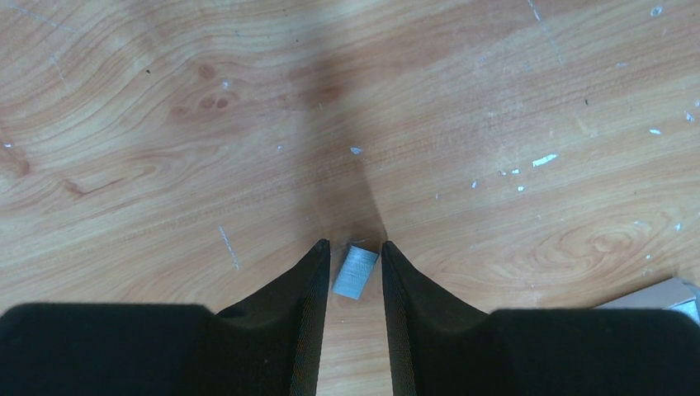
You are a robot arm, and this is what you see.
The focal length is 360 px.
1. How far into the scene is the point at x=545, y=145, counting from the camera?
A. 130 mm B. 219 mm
A
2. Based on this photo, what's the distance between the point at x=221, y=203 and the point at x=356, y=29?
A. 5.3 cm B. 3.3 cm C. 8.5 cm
C
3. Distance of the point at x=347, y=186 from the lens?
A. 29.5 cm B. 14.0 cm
B
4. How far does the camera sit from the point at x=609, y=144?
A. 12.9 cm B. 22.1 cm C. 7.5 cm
A
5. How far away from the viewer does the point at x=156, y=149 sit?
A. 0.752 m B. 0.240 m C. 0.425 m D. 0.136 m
D
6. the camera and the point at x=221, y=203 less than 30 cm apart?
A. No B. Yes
B
